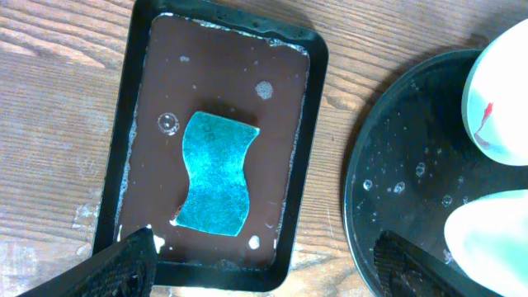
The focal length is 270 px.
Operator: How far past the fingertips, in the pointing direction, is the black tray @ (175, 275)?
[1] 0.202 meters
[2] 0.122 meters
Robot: 2
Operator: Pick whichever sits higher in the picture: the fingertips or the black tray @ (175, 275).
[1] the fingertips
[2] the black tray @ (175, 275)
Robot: 1
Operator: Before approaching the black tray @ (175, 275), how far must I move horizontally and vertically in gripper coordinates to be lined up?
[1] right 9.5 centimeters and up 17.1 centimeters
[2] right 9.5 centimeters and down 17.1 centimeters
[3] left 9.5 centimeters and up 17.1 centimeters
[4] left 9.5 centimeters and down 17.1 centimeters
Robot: 4
